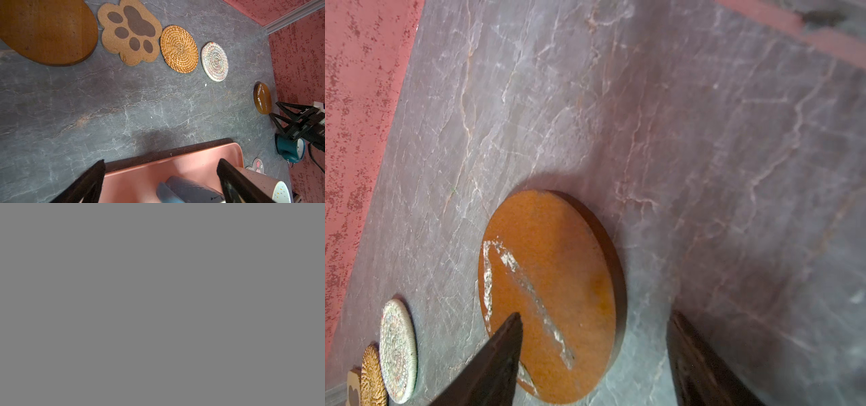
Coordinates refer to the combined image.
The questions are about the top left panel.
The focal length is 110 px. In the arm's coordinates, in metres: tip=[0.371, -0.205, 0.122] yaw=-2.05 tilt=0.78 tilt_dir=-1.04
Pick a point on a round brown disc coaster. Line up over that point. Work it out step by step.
Round brown disc coaster: pixel (45, 31)
Spot straight below the gripper: (129, 144)
Gap right in the image ≈ -0.116 m
Gap up in the image ≈ 0.144 m
Image right, in the arm's axes = (cos(yaw), sin(yaw)) = (cos(-2.05), sin(-2.05)) = (-0.461, -0.887)
Image up, in the arm's axes = (-sin(yaw), cos(yaw)) = (0.887, -0.461)
Move = gap right × image right + gap up × image up = -0.116 × (-0.461, -0.887) + 0.144 × (0.887, -0.461) = (0.181, 0.037) m
New position = tip + move = (0.371, -0.205) + (0.181, 0.037) = (0.552, -0.168) m
Distance to move = √(0.181² + 0.037²) = 0.185 m
Lined up already (within 0.02 m)? 0.185 ≥ 0.02, so no
